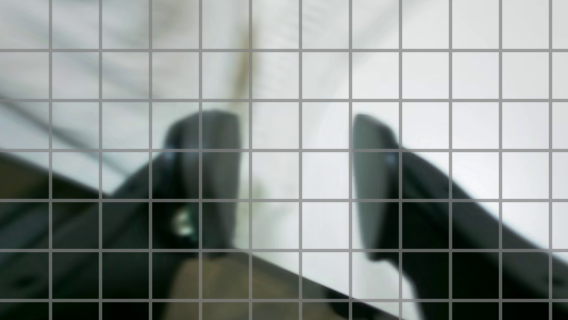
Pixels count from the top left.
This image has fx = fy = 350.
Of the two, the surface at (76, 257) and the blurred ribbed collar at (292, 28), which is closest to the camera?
the surface at (76, 257)
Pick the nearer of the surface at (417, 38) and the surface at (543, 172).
the surface at (417, 38)
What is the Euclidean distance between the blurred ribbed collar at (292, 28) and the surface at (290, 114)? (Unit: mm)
34 mm
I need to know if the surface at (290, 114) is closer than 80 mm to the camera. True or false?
false
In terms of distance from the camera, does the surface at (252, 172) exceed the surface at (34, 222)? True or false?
false
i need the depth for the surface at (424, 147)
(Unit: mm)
157 mm
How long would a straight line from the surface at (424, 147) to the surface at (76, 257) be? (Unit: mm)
141 mm
